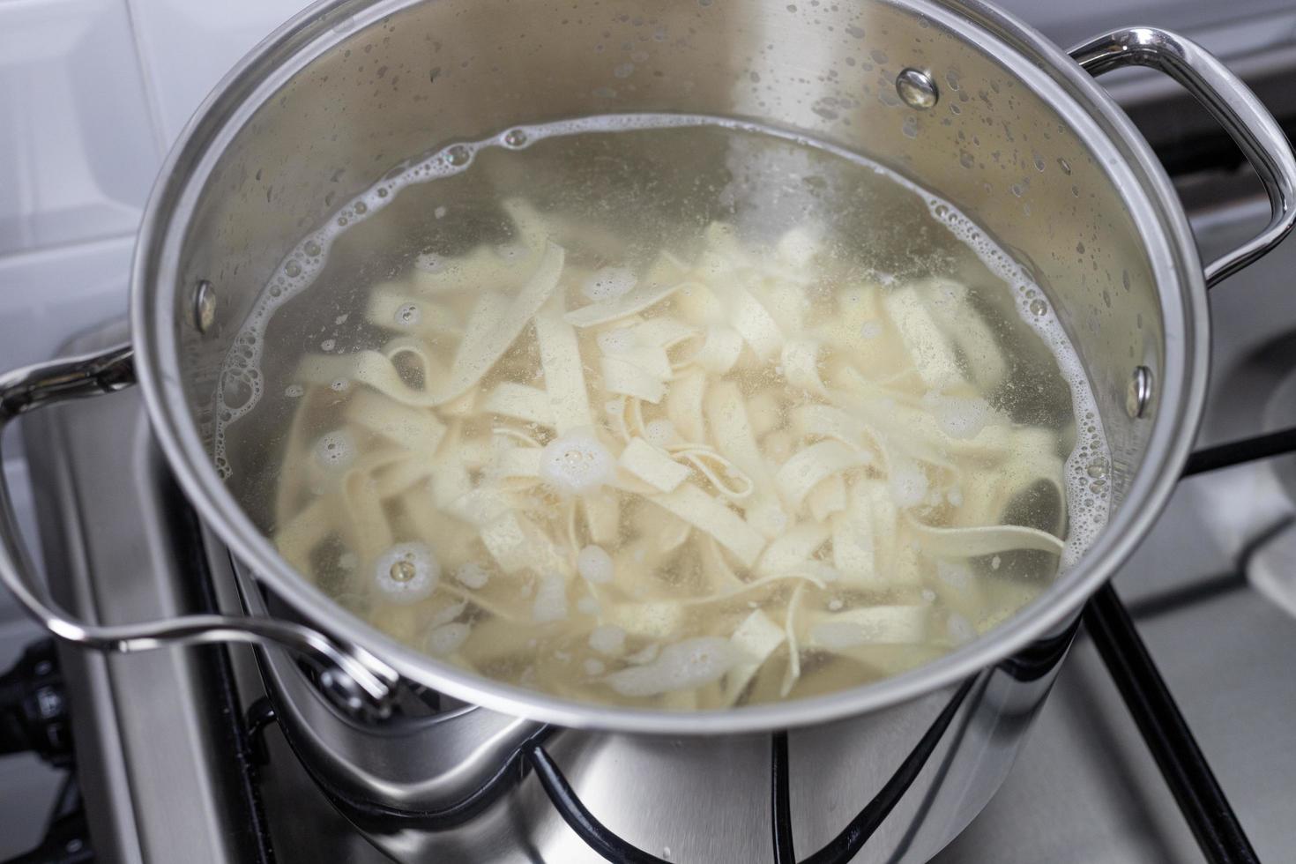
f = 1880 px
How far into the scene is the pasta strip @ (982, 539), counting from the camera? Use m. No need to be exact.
0.47 m from the camera.
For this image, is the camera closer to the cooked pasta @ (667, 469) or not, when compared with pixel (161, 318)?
no
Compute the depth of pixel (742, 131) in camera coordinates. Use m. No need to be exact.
I'd say 0.55 m.
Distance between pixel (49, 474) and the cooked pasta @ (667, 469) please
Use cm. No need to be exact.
Approximately 18 cm.
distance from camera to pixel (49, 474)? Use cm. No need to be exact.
About 52 cm.
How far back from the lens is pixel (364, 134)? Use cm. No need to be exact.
About 50 cm.
